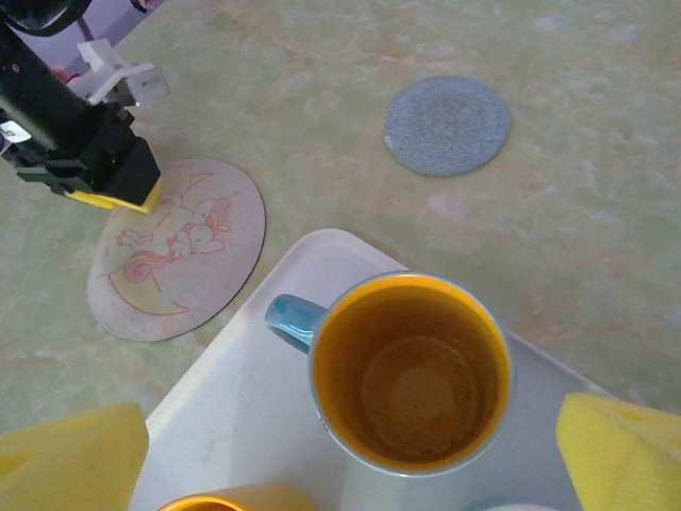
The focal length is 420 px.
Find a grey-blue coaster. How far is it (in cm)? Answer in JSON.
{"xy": [448, 122], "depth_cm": 35.7}
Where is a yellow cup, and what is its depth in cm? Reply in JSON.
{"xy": [268, 495], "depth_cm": 21.6}
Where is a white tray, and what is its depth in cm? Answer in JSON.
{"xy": [237, 423], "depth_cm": 28.9}
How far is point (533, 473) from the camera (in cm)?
24.1
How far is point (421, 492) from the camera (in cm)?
24.9
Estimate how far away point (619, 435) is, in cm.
7.3
